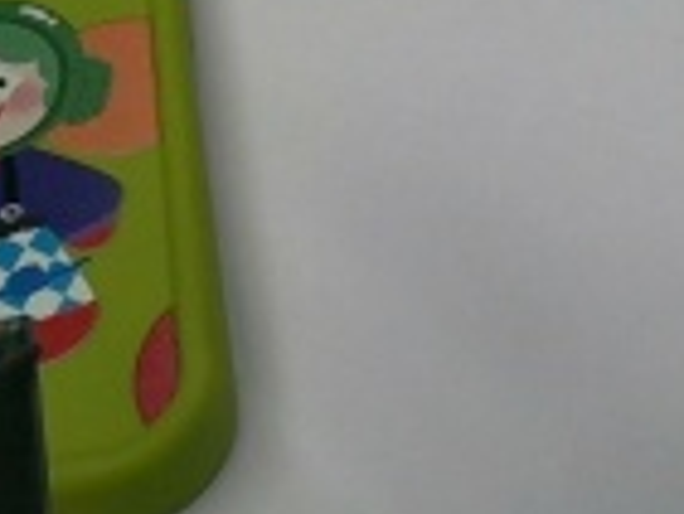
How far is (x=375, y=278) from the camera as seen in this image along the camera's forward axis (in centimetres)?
15.8

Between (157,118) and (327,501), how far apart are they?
6.6cm

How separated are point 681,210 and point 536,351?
0.03m

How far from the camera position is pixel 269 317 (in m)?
0.16

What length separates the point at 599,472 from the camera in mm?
135

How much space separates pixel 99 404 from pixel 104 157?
43 millimetres

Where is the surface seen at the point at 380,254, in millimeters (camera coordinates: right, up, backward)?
(6, 0, -160)

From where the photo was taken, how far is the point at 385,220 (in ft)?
0.54

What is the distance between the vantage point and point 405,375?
5.80 inches

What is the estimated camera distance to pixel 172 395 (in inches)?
5.37

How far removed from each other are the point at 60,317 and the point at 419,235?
0.175ft

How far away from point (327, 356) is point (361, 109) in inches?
1.90

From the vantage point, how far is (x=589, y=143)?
0.555 feet

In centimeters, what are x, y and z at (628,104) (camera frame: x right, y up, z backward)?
(4.8, 2.6, -17.3)

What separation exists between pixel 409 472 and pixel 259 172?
0.06 meters

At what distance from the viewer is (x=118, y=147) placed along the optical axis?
16.3 cm

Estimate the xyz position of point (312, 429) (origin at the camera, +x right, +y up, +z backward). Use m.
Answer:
(-0.004, -0.023, -0.144)

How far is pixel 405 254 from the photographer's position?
160mm
